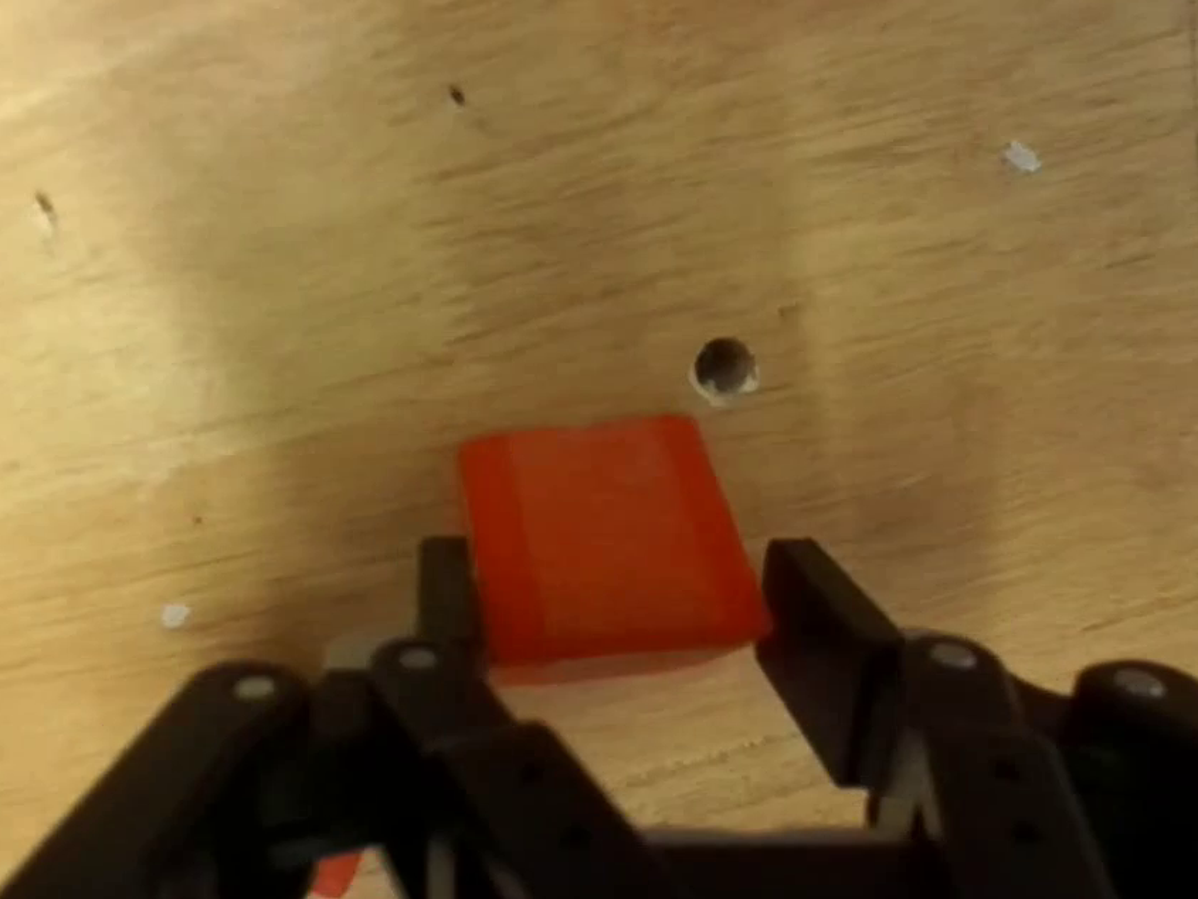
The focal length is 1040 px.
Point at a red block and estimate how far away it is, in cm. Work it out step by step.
Pixel: (607, 548)
Edges: (474, 558), (736, 526)
Span in the image = √((736 − 474)² + (558 − 526)²) = 264 px
Real span ≈ 3.9 cm
Depth = focal length × real span / span in the image = 1040 × 3.9 / 264 = 15.4 cm
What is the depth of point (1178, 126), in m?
0.164
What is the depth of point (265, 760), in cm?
10.5
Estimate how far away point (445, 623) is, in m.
0.136
